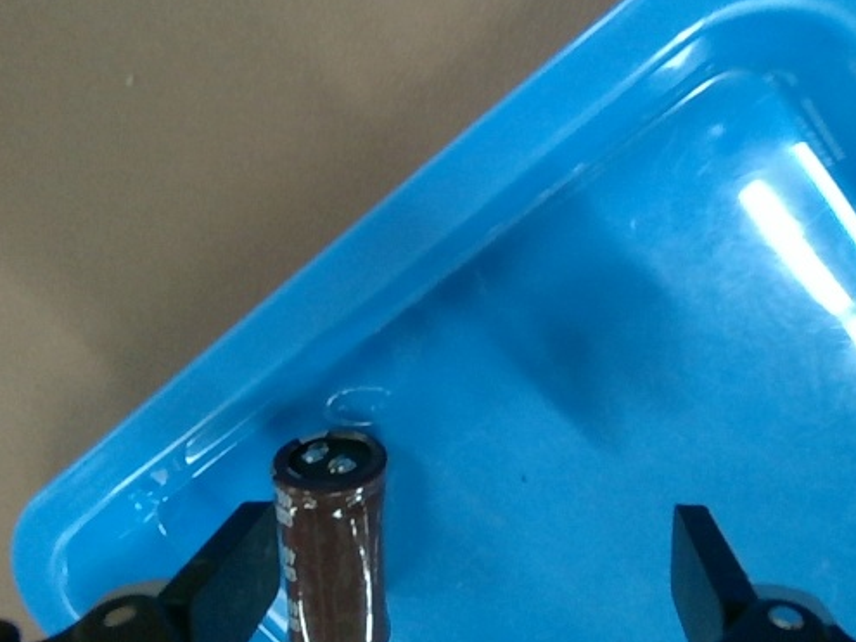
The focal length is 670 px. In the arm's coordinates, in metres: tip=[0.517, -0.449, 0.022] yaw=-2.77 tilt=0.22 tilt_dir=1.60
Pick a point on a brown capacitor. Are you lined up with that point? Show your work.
Brown capacitor: at (331, 566)
Going straight down, the gripper lands at: (487, 480)
Error right in the image ≈ -0.037 m
Error up in the image ≈ -0.010 m
Image right, in the arm's axes = (cos(yaw), sin(yaw)) = (cos(-2.77), sin(-2.77)) = (-0.932, -0.363)
Image up, in the arm's axes = (-sin(yaw), cos(yaw)) = (0.363, -0.932)
Move = error right × image right + error up × image up = -0.037 × (-0.932, -0.363) + (-0.010) × (0.363, -0.932) = (0.031, 0.023) m
Target = tip + move = (0.517, -0.449) + (0.031, 0.023) = (0.548, -0.426) m
Length of the move = √(0.031² + 0.023²) = 0.039 m
Lined up (within 0.02 m)? 0.039 ≥ 0.02, so no
